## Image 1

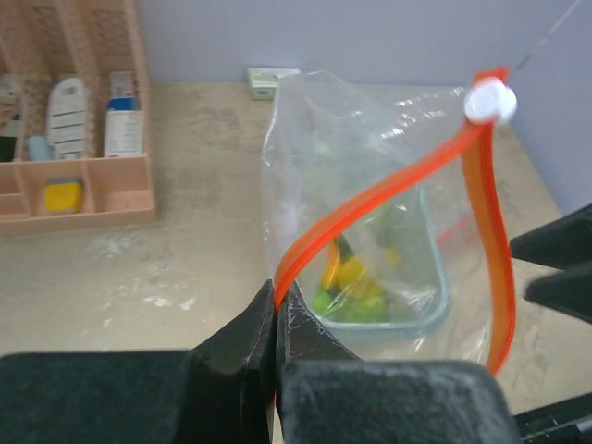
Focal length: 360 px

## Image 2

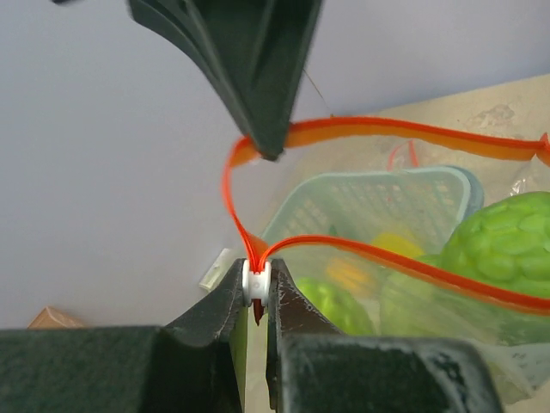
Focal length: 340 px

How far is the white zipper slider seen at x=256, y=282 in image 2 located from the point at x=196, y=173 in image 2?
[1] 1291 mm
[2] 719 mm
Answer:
[2]
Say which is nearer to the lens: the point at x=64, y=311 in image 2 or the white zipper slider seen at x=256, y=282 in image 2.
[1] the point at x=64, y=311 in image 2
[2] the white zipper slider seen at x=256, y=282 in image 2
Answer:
[2]
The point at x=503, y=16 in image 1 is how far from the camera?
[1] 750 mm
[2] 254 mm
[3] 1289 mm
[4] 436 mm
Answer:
[1]
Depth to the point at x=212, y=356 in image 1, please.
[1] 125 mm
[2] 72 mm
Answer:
[2]
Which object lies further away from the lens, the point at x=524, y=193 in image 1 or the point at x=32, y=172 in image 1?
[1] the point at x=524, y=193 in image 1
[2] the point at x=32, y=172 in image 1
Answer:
[1]
